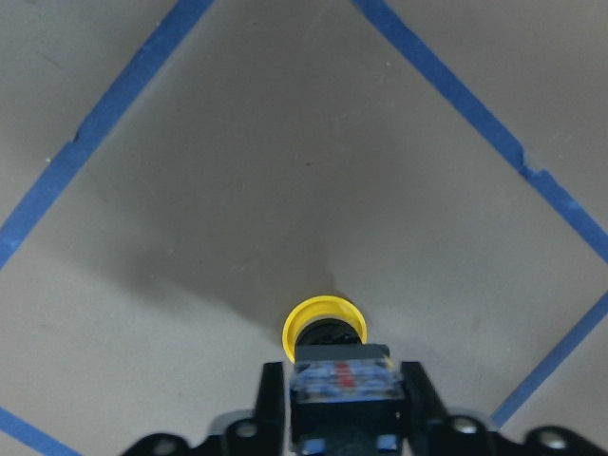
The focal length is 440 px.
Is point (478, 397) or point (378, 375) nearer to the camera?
point (378, 375)

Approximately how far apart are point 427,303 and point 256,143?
113mm

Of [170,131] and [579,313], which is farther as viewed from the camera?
[579,313]

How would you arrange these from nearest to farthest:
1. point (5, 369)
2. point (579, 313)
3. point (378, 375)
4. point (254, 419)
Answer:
point (254, 419) < point (378, 375) < point (5, 369) < point (579, 313)

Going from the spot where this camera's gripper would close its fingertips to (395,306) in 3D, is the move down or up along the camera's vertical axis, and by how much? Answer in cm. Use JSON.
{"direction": "up", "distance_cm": 2.0}

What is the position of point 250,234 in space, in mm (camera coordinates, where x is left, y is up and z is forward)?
(26, -2, 199)

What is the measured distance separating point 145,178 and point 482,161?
152 mm

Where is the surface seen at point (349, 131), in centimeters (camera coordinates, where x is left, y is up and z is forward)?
(-1.9, 4.4, 19.6)

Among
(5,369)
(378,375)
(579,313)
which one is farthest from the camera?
(579,313)

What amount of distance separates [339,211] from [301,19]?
0.273 ft

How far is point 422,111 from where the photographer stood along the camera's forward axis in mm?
198

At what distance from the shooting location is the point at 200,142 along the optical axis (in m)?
0.19

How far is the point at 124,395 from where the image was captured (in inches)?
8.20

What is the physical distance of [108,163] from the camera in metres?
0.19

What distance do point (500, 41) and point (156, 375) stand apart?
22.0cm

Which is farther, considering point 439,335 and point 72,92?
point 439,335

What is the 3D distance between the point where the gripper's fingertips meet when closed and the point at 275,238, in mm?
73

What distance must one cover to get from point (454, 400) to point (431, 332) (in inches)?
1.67

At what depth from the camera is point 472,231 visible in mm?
213

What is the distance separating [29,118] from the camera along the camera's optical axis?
0.584 ft

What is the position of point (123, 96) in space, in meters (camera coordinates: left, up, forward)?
(0.075, 0.055, 0.181)

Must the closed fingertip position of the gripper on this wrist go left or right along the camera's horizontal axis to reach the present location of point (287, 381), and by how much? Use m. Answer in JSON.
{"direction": "left", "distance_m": 0.022}

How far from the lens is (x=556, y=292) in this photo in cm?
22.6

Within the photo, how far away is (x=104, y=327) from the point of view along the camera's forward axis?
20.0cm

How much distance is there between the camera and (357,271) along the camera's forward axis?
210 millimetres

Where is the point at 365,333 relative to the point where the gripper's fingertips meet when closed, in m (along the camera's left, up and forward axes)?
(-0.015, 0.008, 0.047)

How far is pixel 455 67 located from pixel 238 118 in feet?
0.32
